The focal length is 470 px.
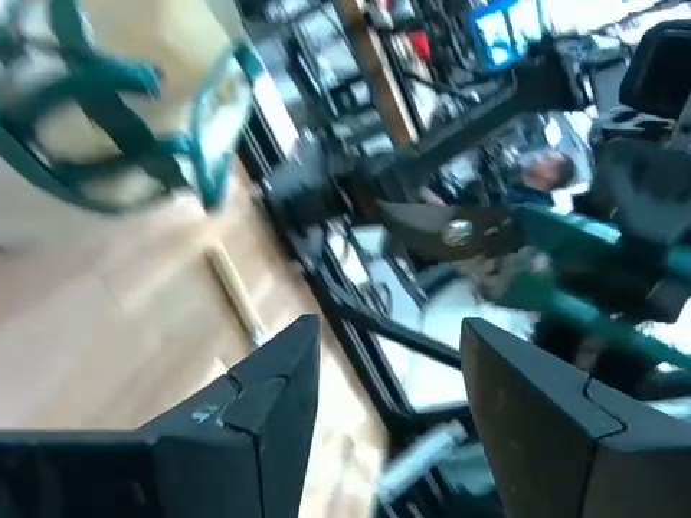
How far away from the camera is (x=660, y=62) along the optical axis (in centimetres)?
21.9

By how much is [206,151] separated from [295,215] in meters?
0.36

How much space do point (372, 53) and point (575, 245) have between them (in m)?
1.32

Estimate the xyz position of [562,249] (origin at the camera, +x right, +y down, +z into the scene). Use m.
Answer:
(0.098, -0.004, 0.209)

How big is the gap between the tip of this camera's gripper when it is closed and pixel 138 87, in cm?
14.5

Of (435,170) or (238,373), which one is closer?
(238,373)

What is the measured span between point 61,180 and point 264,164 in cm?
35.9

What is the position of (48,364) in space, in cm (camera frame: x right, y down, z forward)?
(-18.7, 6.7, 29.1)

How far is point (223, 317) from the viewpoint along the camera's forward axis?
1.486 ft

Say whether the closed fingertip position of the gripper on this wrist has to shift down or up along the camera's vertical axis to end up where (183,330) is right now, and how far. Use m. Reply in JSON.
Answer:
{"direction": "down", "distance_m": 0.042}

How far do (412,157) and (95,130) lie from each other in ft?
1.27

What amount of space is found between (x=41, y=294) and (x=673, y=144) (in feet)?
1.22

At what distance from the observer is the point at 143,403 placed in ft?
1.13

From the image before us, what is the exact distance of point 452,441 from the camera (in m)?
0.67

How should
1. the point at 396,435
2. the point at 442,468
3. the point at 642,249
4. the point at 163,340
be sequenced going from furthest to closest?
the point at 442,468, the point at 396,435, the point at 163,340, the point at 642,249

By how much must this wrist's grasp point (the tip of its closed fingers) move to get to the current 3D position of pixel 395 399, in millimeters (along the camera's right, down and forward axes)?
(66, 196, 605)

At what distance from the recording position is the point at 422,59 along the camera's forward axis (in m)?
1.61

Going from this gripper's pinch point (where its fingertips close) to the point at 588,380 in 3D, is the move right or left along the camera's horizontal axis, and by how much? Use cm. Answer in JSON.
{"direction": "right", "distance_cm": 2.8}

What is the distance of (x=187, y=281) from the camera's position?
0.42m

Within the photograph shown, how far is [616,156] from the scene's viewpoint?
8.65 inches

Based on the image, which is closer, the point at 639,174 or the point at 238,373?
the point at 238,373

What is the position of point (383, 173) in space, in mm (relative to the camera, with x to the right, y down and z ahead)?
(43, -96, 522)

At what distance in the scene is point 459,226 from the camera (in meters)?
0.23

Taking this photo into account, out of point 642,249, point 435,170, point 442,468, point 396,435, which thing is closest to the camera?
point 642,249

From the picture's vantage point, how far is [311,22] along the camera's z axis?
2503 millimetres

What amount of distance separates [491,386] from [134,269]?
34.8cm
